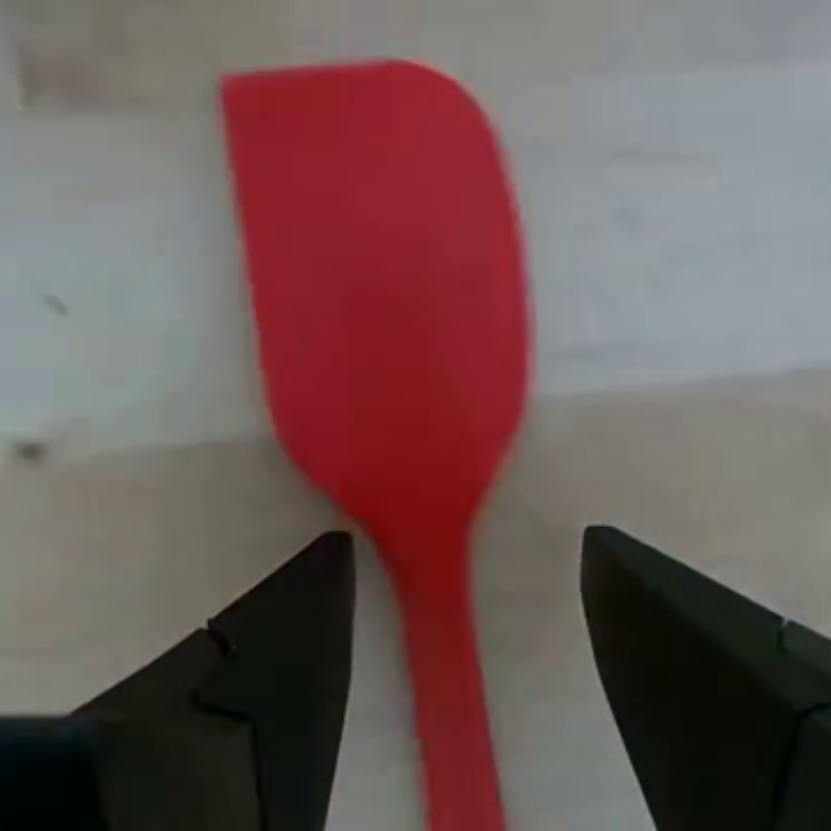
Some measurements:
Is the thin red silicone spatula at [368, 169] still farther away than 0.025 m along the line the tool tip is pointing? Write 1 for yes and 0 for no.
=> 0
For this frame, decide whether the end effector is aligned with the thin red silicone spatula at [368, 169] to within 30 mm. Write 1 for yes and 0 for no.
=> 0
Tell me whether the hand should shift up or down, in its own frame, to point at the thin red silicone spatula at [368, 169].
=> up
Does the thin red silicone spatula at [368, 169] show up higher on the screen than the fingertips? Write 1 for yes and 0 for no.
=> 1
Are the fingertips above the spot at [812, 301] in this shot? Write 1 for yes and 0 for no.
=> 0
